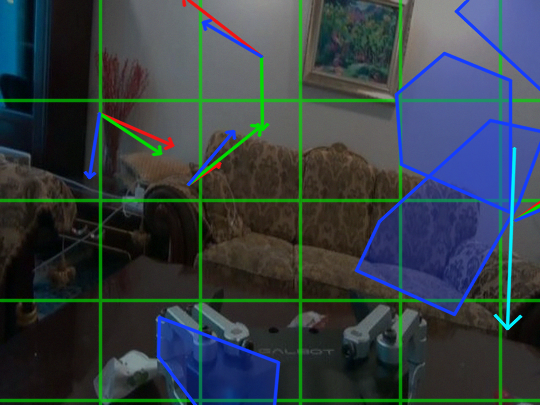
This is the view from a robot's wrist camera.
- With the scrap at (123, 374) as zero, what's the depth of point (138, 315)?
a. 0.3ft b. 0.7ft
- b
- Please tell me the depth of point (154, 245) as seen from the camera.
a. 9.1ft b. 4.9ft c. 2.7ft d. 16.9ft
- b
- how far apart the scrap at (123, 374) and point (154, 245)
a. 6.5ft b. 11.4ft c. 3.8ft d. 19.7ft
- c
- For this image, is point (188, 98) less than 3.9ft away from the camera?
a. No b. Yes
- a
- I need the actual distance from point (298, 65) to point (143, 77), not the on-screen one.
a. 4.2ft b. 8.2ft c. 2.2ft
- a
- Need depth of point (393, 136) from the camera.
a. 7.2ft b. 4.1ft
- a
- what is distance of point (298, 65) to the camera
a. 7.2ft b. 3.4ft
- a
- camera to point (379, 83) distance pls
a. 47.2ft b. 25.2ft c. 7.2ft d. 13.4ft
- c
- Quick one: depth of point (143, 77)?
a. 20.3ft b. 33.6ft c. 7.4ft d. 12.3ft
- c
